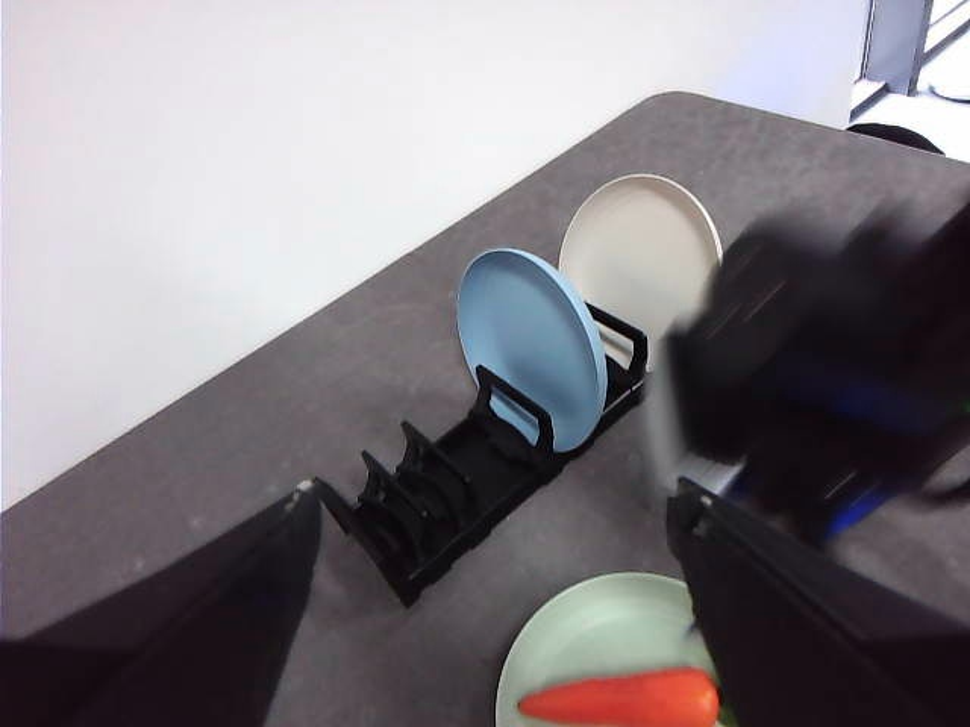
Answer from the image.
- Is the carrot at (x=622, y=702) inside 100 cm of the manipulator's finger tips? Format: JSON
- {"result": true}
